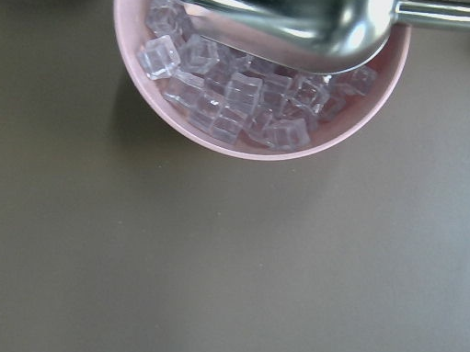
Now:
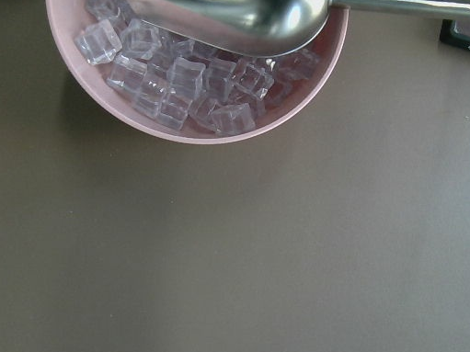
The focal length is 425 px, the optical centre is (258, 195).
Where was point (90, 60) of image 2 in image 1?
[150, 74]
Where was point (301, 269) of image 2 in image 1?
[346, 283]
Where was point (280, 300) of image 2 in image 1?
[326, 313]
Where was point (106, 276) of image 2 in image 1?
[154, 286]
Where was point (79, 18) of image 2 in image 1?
[139, 33]
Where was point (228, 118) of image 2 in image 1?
[283, 132]
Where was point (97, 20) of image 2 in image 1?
[155, 35]
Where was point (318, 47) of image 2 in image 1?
[376, 63]
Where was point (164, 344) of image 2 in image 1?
out of view
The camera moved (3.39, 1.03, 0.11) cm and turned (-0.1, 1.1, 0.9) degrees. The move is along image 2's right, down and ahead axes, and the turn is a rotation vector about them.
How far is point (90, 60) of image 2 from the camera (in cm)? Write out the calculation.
Same point in image 1: (150, 74)
Lens distortion: small
Corrected for the turn = (150, 74) rotated by (0.1, -1.1, -0.9) degrees = (139, 74)
Disparity in x = 139 - 90 = 49 px
Pixels from centre = 139 - 258 = -119 px
Depth = (focal length · move right - pixels from centre · move ahead) / disparity = (425 · 3.39 - (-119) · 0.11) / 49 = (1440.75 - (-13.09)) / 49 = 1453.84 / 49 = 29.7 cm
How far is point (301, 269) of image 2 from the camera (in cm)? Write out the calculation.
Same point in image 1: (346, 283)
Lens distortion: small
Corrected for the turn = (346, 283) rotated by (0.1, -1.1, -0.9) degrees = (339, 281)
Disparity in x = 339 - 301 = 38 px
Pixels from centre = 339 - 258 = 81 px
Depth = (focal length · move right - pixels from centre · move ahead) / disparity = (425 · 3.39 - 81 · 0.11) / 38 = (1440.75 - 8.91) / 38 = 1431.84 / 38 = 37.7 cm
